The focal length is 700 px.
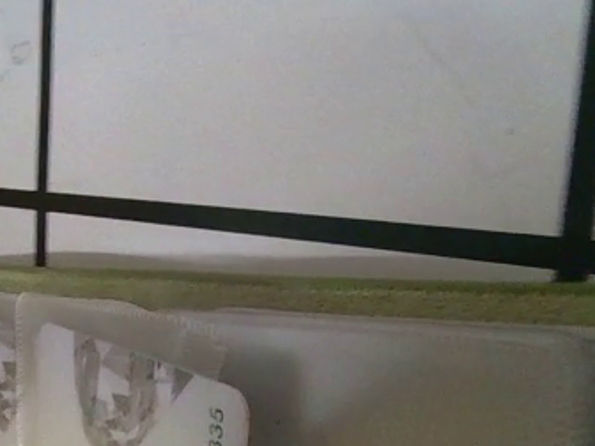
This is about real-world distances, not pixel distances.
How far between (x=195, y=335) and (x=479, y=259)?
0.146 ft

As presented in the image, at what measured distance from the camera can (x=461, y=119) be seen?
3.71 inches

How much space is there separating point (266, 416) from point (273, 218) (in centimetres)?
3.0

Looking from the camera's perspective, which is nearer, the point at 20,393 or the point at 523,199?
the point at 523,199

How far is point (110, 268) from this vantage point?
0.421 ft

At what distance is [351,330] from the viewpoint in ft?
0.317

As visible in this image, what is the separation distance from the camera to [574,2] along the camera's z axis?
3.44 inches

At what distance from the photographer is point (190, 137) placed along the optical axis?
118 mm

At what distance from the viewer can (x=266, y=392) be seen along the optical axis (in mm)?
103

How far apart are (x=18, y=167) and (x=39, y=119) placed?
12 mm

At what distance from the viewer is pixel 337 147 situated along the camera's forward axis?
10.4 centimetres

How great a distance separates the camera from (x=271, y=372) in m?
0.103

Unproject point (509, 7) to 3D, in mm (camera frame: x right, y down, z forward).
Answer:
(26, -26, 91)

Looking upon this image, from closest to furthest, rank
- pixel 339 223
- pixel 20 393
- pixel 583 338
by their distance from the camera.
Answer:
pixel 583 338 → pixel 339 223 → pixel 20 393

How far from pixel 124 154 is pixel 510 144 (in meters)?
0.067

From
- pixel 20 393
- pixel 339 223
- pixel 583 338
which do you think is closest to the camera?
pixel 583 338

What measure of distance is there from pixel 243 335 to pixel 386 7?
5.1 cm

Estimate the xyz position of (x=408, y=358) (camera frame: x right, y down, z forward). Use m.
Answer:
(0.014, 0.018, 0.092)

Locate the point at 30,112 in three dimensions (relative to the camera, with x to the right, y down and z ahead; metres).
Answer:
(-0.054, -0.023, 0.140)

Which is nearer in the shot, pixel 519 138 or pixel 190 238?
pixel 519 138

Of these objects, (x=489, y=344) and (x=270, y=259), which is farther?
(x=270, y=259)

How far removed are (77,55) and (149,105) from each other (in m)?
0.022

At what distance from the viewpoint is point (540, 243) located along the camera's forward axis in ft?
0.292
